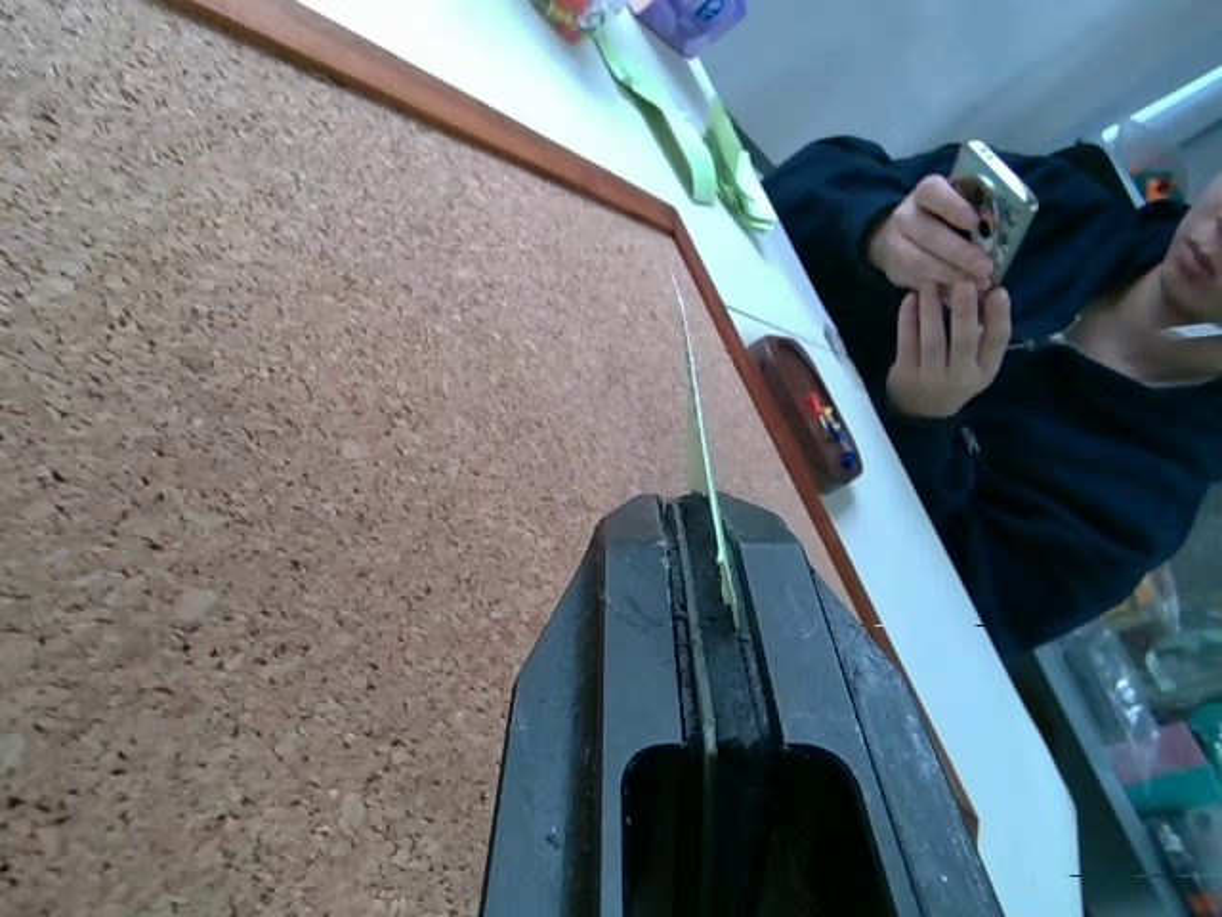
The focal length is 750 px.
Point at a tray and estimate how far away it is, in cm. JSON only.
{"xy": [804, 413], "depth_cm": 37.7}
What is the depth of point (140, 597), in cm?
9.1
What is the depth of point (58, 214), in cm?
10.3
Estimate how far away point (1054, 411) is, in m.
0.713
